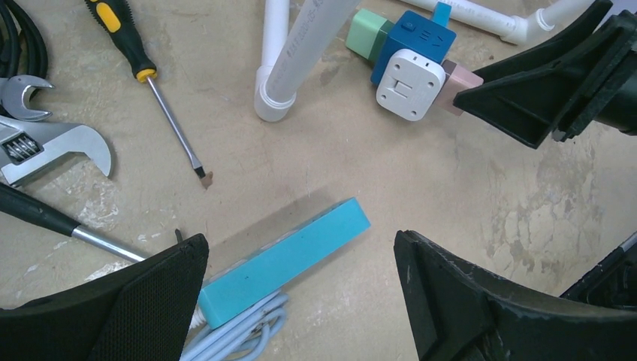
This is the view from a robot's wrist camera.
From the camera's view, is it false that the blue cube socket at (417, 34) is to the right of the gripper?
Answer: no
I want a half-size crop that includes the blue cube socket. Which half do I discard, right or left?
Answer: left
